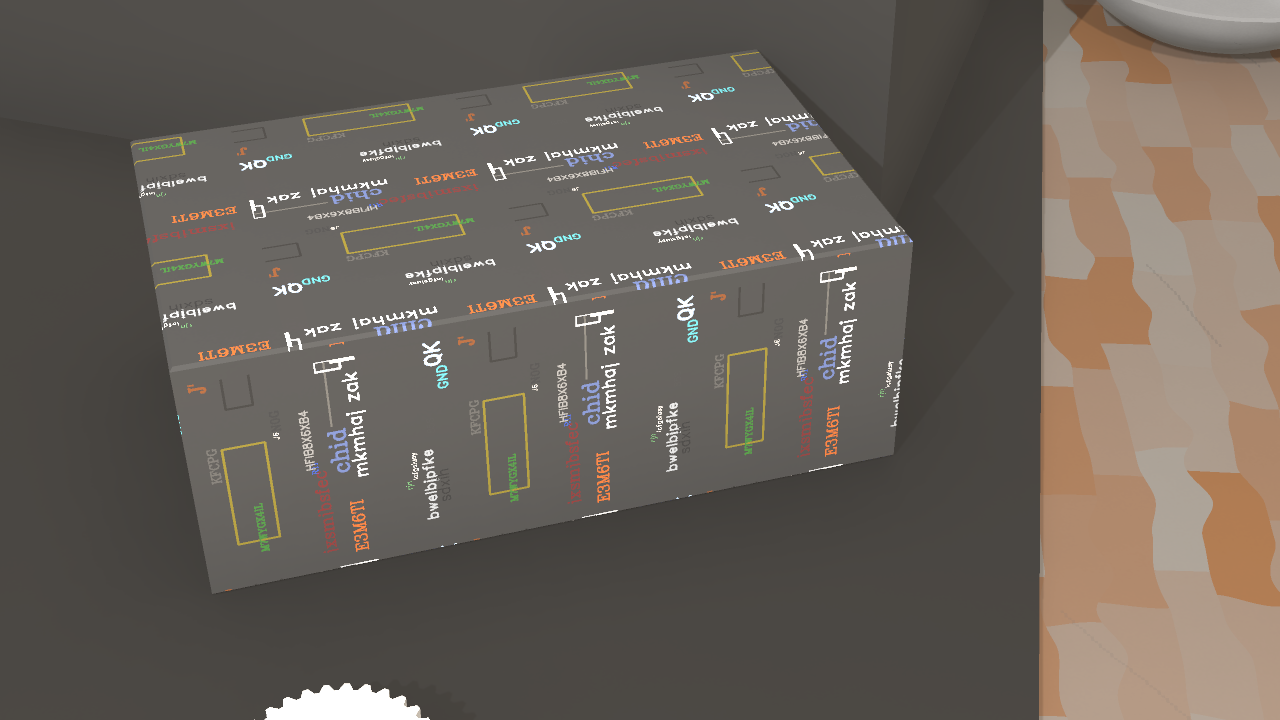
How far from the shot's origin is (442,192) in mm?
434

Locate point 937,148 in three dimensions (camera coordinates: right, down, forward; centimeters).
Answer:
(9.3, -6.6, 57.7)

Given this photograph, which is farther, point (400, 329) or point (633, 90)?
point (633, 90)

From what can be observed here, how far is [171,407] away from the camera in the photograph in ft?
1.545

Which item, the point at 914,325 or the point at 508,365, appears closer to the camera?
the point at 508,365

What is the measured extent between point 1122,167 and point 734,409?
204mm

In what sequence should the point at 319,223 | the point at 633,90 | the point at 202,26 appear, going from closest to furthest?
the point at 319,223 → the point at 633,90 → the point at 202,26

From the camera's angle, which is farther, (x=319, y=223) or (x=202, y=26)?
(x=202, y=26)

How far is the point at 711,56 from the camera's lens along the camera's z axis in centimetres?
49.0

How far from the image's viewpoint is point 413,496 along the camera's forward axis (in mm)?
415

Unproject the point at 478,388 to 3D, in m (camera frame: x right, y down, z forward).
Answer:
(-0.035, 0.006, 0.403)

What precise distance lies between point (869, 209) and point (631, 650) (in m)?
0.115

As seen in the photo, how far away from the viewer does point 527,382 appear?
0.406 metres

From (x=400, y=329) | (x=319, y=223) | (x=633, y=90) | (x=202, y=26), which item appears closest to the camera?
(x=400, y=329)

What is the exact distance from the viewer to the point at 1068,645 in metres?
0.402

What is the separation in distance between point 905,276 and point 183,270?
16.2 cm

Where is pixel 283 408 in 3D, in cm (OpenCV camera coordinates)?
(-7.5, 1.0, 39.1)

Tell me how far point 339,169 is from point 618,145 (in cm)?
6.8

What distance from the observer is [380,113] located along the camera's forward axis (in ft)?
1.528

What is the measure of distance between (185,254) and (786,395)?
0.140 m

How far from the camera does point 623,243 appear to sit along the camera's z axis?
16.33 inches

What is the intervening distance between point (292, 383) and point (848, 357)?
12.9cm

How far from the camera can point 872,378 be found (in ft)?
1.429
